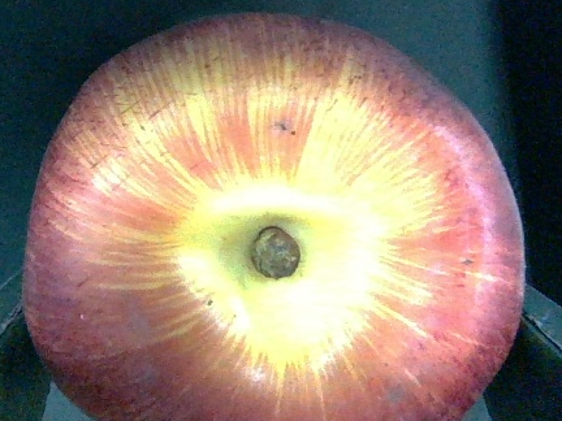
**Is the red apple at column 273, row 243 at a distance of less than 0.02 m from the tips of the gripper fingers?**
no

